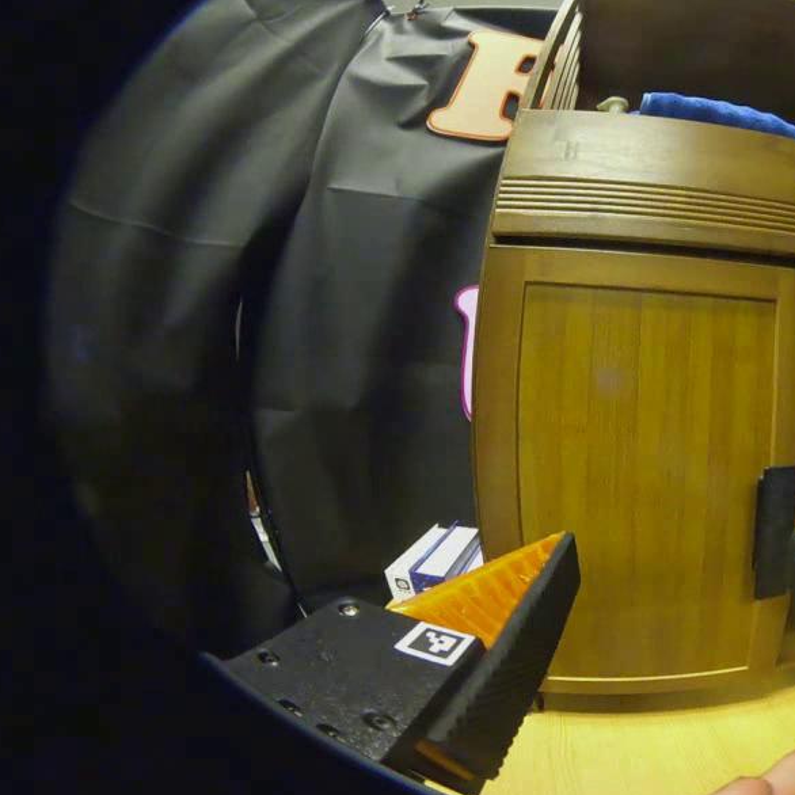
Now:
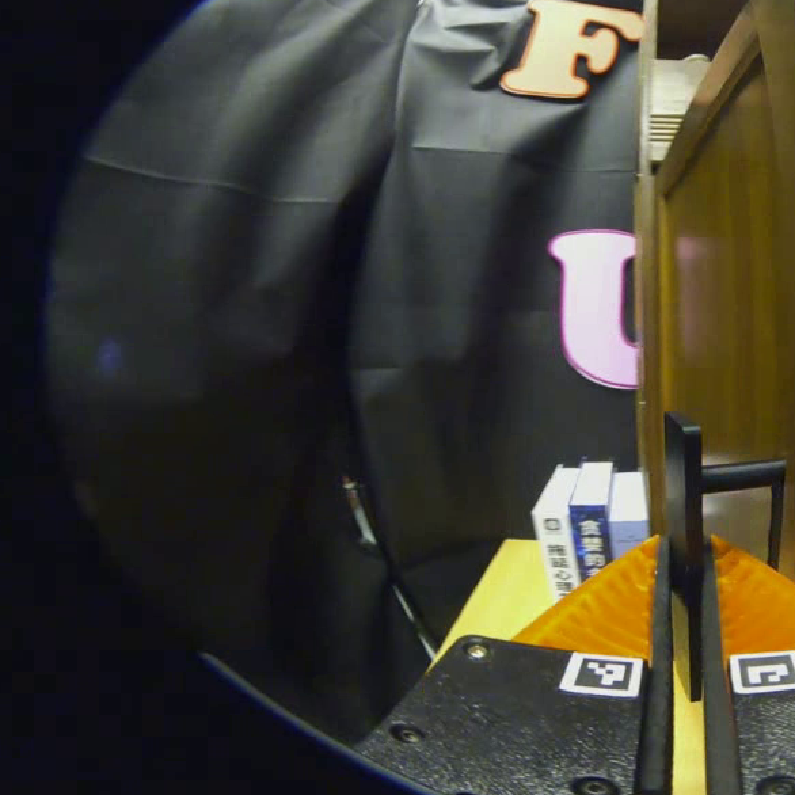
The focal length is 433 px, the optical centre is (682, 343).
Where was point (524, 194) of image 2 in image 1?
[430, 242]
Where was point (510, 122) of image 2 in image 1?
[429, 165]
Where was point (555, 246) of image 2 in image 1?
[461, 299]
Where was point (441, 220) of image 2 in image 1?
[346, 266]
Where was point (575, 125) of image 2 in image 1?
[493, 170]
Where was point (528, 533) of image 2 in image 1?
hidden
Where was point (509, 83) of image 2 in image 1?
[435, 122]
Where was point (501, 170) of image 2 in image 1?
[411, 216]
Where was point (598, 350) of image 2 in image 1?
hidden
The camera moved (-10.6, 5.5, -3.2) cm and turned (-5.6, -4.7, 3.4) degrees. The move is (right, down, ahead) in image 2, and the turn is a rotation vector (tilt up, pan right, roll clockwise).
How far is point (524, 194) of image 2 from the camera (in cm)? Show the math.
Same point in image 1: (430, 242)
Lens distortion: too large to triangulate
Estimated depth ≈ 63.0 cm
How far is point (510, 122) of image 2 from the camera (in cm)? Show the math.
Same point in image 1: (429, 165)
Lens distortion: too large to triangulate
Estimated depth ≈ 60.8 cm
